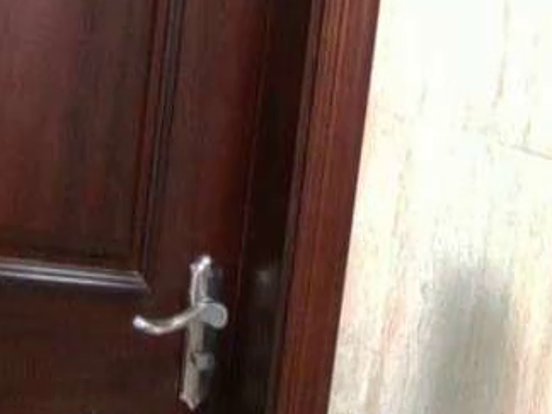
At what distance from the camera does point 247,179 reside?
71.9 cm

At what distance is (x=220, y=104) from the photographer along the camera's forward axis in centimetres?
69.9

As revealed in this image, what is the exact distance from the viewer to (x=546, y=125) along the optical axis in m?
0.863

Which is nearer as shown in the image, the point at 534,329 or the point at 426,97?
the point at 426,97

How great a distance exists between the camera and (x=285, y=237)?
658 mm

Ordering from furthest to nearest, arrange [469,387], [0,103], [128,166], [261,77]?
1. [469,387]
2. [261,77]
3. [128,166]
4. [0,103]

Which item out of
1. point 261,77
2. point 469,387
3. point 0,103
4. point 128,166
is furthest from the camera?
point 469,387

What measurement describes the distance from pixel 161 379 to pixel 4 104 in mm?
307

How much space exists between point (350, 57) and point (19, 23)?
1.213 ft

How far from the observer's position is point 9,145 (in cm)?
57.9

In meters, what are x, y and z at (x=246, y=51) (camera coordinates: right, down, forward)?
(-0.041, -0.148, 0.712)

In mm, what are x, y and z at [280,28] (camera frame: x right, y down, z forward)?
(2, -167, 705)

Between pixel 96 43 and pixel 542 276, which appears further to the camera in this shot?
pixel 542 276

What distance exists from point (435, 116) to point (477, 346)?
0.836ft

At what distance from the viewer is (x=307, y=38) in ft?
2.188

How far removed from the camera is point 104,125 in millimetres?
630

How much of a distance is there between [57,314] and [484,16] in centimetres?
62.0

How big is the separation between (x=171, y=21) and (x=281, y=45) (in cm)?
13.8

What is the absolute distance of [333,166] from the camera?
25.63 inches

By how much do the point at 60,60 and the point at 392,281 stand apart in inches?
17.86

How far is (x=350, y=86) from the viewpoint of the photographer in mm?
657

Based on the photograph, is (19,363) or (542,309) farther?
(542,309)

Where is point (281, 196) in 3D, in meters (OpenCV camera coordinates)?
(0.004, -0.010, 0.672)
